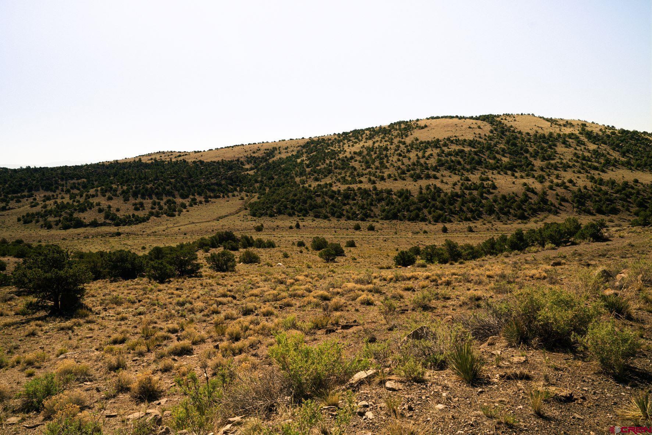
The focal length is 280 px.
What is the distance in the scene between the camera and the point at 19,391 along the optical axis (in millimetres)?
6980

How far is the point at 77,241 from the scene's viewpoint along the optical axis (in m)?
45.2

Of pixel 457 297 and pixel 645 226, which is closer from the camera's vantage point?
pixel 457 297

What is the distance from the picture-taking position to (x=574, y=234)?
87.6ft

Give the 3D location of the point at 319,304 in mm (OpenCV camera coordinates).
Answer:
(-312, 4113, 13000)

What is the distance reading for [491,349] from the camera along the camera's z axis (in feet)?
21.5

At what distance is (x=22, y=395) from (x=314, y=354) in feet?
23.2

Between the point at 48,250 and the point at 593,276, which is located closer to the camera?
the point at 593,276

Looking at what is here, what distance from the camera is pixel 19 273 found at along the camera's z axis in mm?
13312

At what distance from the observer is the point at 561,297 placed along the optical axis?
6352 millimetres

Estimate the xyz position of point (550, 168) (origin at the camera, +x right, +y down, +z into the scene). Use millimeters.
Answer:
(54386, -11972, 66812)

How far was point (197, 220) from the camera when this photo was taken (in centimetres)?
6084

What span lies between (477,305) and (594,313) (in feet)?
16.0

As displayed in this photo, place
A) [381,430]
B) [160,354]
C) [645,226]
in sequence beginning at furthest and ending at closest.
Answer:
[645,226] > [160,354] > [381,430]

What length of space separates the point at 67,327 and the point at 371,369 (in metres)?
13.2

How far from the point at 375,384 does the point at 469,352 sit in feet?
6.43

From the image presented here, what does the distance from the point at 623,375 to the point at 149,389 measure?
992 centimetres

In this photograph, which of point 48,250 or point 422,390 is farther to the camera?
point 48,250

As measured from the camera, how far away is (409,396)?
480 centimetres

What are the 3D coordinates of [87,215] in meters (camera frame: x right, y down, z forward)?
(-51.83, -0.52, 60.03)

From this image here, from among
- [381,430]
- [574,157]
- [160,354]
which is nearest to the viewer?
[381,430]

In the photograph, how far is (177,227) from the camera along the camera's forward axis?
56.0m

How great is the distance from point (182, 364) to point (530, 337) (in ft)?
31.1
